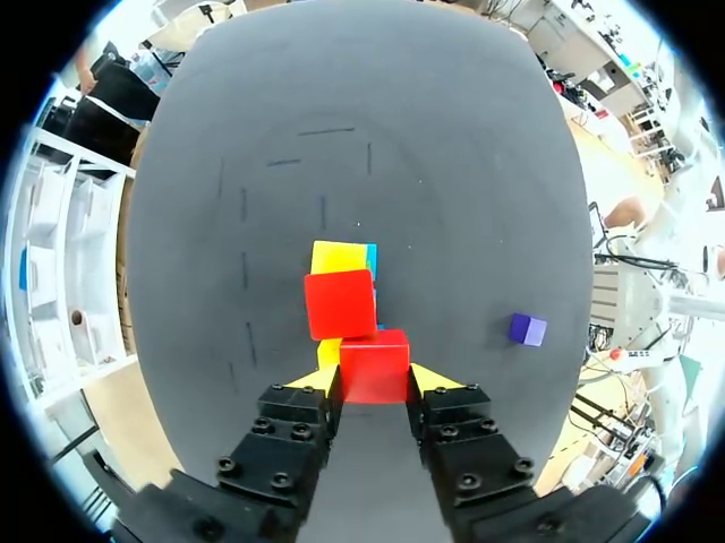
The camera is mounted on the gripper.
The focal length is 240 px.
Range to pixel (x=576, y=283), in centimeters? 24.5
Under 10 centimetres from the camera, pixel (x=382, y=230)? Write 1 for yes and 0 for no. 0
For the log: distance between pixel (x=348, y=127) and pixel (x=313, y=160), in centimeters? 5.3
Could you estimate how far pixel (x=348, y=127) is from the camera, in centimeters? 21.5
Taking depth into account, what's the distance between pixel (x=576, y=283) and pixel (x=523, y=393), in centimeters? 16.8
